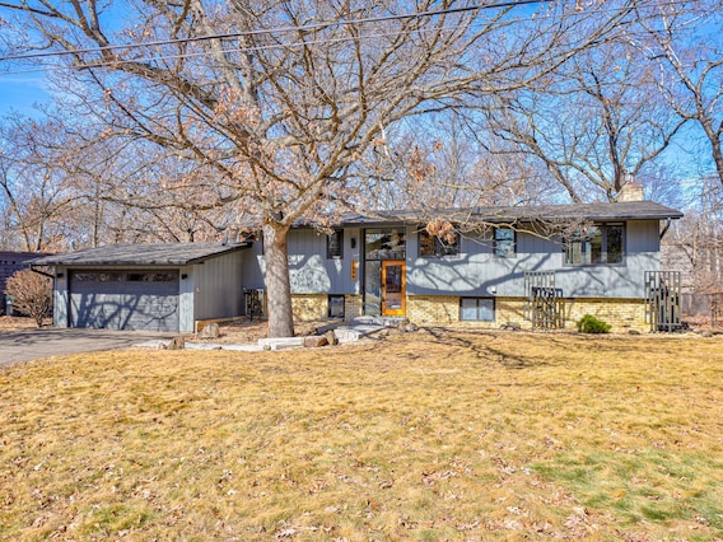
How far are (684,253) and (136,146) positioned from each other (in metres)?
32.5

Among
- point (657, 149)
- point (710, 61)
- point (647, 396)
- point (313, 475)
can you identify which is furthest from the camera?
point (657, 149)

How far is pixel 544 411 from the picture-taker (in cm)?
573

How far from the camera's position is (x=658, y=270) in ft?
46.0

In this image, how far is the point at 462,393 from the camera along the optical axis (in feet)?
22.0

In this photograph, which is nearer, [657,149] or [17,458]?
[17,458]

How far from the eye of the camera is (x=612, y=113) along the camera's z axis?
21.3 meters

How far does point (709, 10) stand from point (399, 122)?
6199 millimetres

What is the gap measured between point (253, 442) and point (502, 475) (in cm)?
237

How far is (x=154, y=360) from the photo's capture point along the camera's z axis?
9.53 meters

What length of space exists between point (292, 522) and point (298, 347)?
840 cm

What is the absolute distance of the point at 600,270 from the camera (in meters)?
14.5

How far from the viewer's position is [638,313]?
14296 mm

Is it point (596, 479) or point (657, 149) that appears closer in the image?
point (596, 479)

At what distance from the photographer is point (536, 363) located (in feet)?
30.1

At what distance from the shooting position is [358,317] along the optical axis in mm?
16173

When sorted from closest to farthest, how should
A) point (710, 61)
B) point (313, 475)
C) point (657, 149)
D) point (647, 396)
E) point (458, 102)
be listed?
point (313, 475), point (647, 396), point (458, 102), point (710, 61), point (657, 149)

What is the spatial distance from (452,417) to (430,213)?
299 inches

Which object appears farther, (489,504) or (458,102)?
(458,102)

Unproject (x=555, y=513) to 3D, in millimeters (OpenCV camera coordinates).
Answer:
(1314, 1644, 3299)

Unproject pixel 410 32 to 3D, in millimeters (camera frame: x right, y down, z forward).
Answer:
(732, -3580, 7257)

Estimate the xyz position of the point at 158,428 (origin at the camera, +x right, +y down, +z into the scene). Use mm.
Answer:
(-2218, 1716, 5228)

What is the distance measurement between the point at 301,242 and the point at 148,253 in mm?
5122
